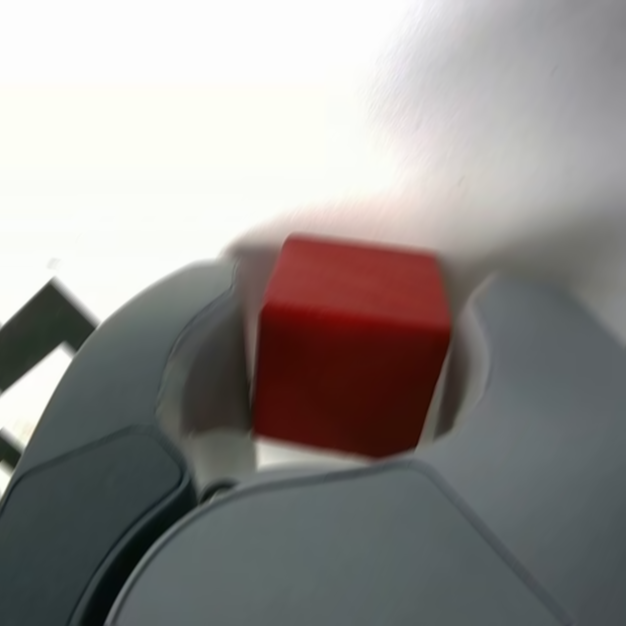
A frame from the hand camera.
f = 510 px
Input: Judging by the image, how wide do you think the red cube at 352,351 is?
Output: ~4.0 cm
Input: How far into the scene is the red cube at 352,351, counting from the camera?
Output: ~11.1 cm
